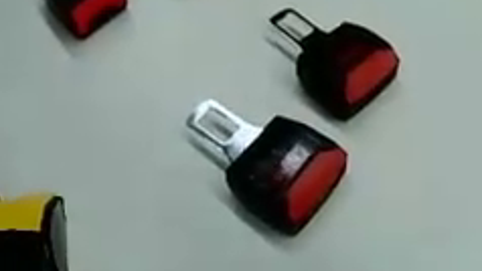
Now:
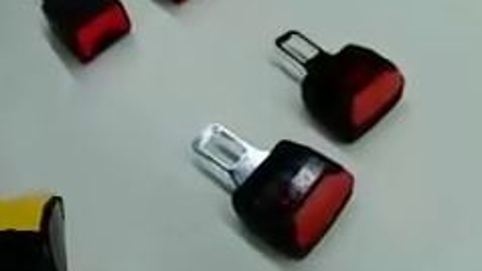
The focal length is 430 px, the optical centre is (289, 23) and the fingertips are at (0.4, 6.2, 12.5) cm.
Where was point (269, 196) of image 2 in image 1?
[263, 172]
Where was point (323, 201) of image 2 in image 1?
[315, 178]
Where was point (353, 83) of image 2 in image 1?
[347, 61]
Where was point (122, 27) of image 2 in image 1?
[118, 4]
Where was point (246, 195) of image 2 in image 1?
[239, 171]
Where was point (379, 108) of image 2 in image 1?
[373, 86]
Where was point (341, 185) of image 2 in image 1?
[334, 162]
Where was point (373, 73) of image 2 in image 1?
[367, 52]
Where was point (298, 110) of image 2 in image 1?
[293, 87]
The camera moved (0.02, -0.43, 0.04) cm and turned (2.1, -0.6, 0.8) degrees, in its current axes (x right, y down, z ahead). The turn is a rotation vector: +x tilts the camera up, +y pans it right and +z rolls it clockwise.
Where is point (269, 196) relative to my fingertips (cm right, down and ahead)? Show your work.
Match in image 1: (263, 172)
Lens distortion: too large to triangulate
Depth by eye ≈ 20.1 cm
Right of the camera ≈ -1.0 cm
Down from the camera ≈ 8.6 cm
Offset = (right, down, depth) − fingertips = (-1.0, 8.6, 20.1) − (0.4, 6.2, 12.5) = (-1.4, 2.4, 7.6) cm
Between the fingers? no
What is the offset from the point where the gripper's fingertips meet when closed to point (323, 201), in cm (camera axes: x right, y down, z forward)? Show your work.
Match in image 1: (315, 178)
Lens distortion: too large to triangulate
Depth by eye ≈ 20.2 cm
Right of the camera ≈ 1.7 cm
Down from the camera ≈ 9.0 cm
Offset = (right, down, depth) − fingertips = (1.7, 9.0, 20.2) − (0.4, 6.2, 12.5) = (1.3, 2.8, 7.7) cm
Between the fingers? no
